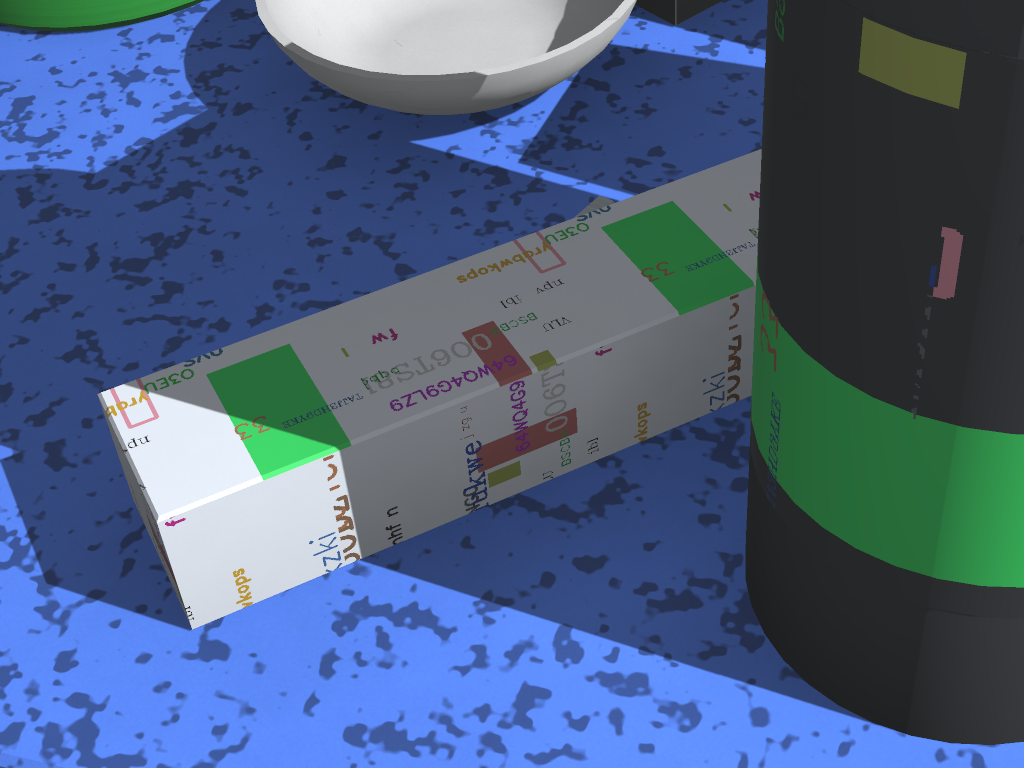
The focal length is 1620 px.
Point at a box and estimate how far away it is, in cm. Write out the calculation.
Position in the image: (442, 391)
Edge pixels: (428, 272), (510, 495)
Size in the image = √((510 − 428)² + (495 − 272)²) = 238 px
Real size ≈ 5.5 cm
Depth = focal length × real size / size in the image = 1620 × 5.5 / 238 = 37.4 cm
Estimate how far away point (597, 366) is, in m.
0.360
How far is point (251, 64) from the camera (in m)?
0.520
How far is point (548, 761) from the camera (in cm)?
32.2
